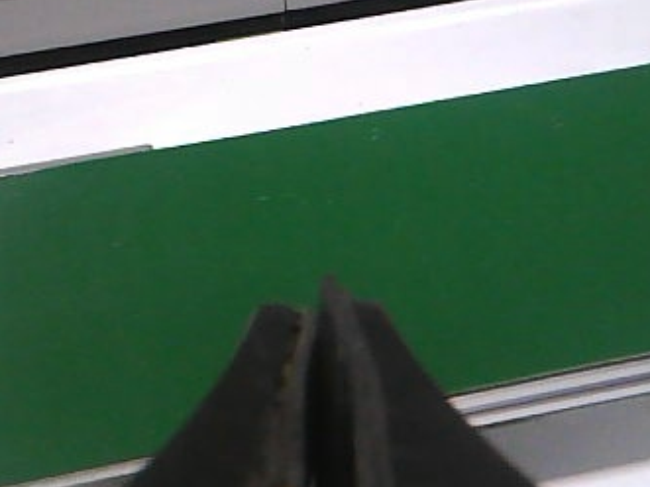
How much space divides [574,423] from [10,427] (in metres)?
0.20

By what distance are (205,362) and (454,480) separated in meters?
0.28

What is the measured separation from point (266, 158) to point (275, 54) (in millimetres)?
179

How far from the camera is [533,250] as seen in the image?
37.4 cm

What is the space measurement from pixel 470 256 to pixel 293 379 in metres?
0.28

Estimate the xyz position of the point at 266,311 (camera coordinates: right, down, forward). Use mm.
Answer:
(-7, 8, 118)

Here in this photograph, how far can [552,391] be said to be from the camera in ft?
1.12

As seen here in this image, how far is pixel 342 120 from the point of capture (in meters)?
0.43

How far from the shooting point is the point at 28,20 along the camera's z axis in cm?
55.9

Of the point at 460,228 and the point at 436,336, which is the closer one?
the point at 436,336

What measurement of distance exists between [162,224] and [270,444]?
31.8 centimetres

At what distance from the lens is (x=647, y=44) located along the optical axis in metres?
0.56

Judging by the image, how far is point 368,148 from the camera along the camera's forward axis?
41.7 cm

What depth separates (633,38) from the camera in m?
0.57

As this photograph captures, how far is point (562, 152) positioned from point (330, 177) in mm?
99

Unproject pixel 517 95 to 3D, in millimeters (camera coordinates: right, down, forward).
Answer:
(87, -67, 434)

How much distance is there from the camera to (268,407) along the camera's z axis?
0.09 metres

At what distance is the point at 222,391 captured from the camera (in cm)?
9.6

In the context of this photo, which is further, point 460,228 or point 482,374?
point 460,228

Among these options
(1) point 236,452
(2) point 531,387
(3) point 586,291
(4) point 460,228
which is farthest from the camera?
(4) point 460,228

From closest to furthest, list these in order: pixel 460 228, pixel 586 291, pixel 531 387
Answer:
pixel 531 387, pixel 586 291, pixel 460 228

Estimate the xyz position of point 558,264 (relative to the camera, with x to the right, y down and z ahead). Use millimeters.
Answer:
(88, 8, 369)

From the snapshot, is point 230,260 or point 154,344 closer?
point 154,344
